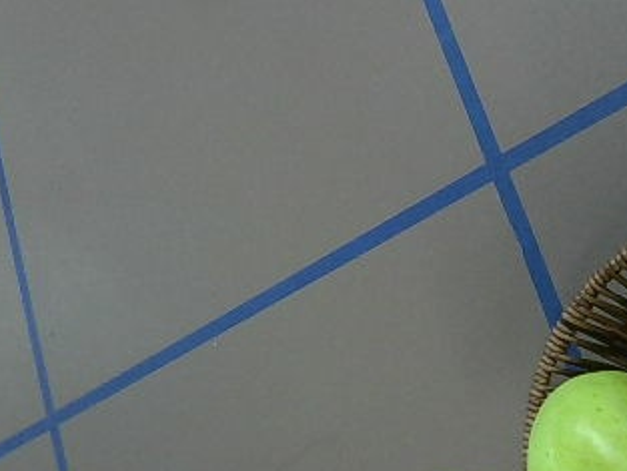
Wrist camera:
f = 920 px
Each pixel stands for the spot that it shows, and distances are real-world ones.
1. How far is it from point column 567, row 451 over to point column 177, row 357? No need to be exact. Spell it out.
thirty-two centimetres
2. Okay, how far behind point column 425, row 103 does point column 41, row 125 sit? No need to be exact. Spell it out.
twenty-three centimetres
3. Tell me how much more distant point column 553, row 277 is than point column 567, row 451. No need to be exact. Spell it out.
nine centimetres
